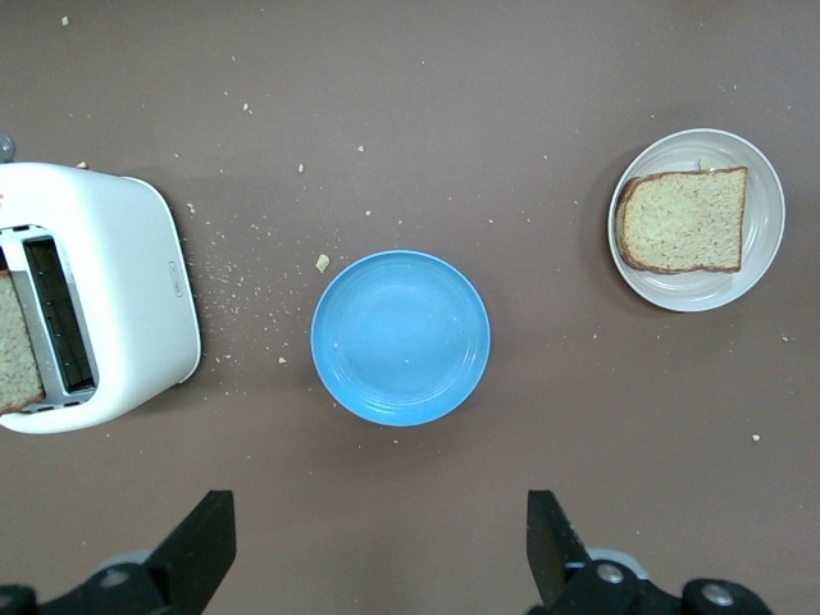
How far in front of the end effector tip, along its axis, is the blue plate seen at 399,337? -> 40.5 centimetres
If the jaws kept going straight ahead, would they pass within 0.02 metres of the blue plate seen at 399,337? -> Yes
